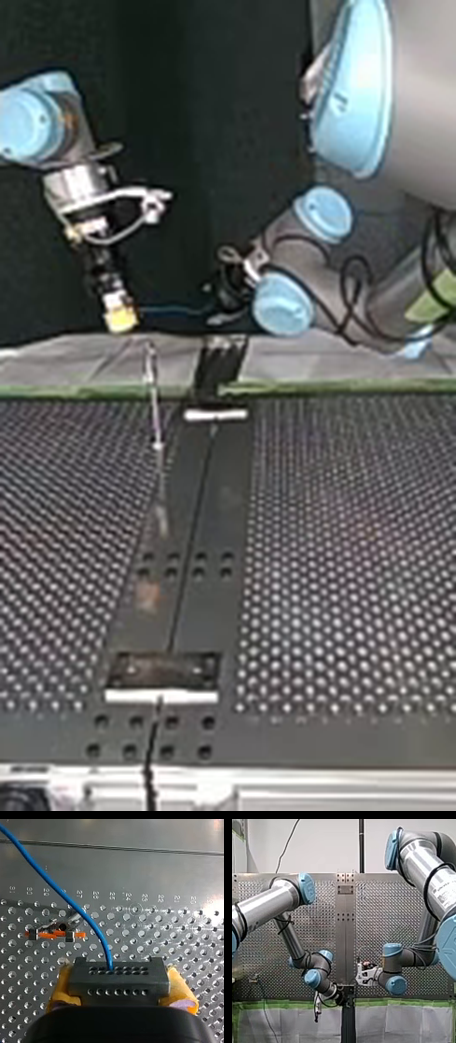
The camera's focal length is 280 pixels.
Tell me whether the grey connector seen at (118,978) is closer to the camera than point (45,980).
1) Yes
2) No

1)

Point (130,848) is less than 10 cm from camera, true?
1) No
2) Yes

1)

How far from the camera would you say point (127,980) is?
1) 24 cm
2) 17 cm
3) 12 cm
4) 35 cm

3)

What's the distance from my viewpoint to point (62,830)?
1) 33 cm
2) 22 cm
3) 50 cm
4) 15 cm

1)

